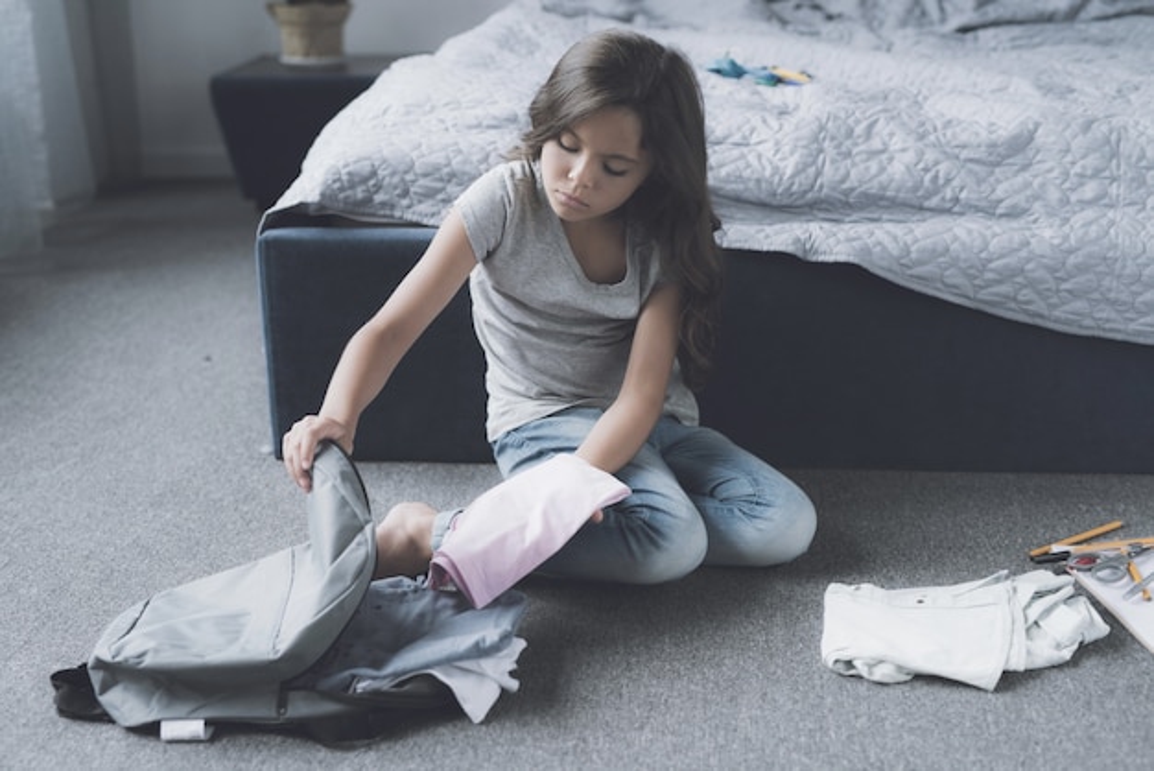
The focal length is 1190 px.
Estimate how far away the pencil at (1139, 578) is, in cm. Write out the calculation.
Opposite edges: (1133, 559), (1133, 597)
Actual size across the line of sight ≈ 4.1 cm
Size in the image = 597 − 559 = 38 px
Distance from the camera = focal length × actual size ÷ size in the image = 1190 × 4.1 ÷ 38 = 128.4 cm
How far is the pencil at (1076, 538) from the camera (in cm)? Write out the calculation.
Opposite edges: (1029, 556), (1123, 523)
Actual size across the line of sight ≈ 12.0 cm
Size in the image = √((1123 − 1029)² + (556 − 523)²) = 100 px
Distance from the camera = focal length × actual size ÷ size in the image = 1190 × 12.0 ÷ 100 = 142.8 cm
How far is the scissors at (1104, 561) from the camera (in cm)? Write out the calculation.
Opposite edges: (1064, 564), (1153, 562)
Actual size across the line of sight ≈ 10.1 cm
Size in the image = √((1153 − 1064)² + (564 − 562)²) = 89 px
Distance from the camera = focal length × actual size ÷ size in the image = 1190 × 10.1 ÷ 89 = 135.0 cm
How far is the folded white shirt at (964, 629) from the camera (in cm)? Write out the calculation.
Opposite edges: (819, 647), (1109, 626)
Actual size across the line of sight ≈ 29.7 cm
Size in the image = √((1109 − 819)² + (647 − 626)²) = 291 px
Distance from the camera = focal length × actual size ÷ size in the image = 1190 × 29.7 ÷ 291 = 121.5 cm
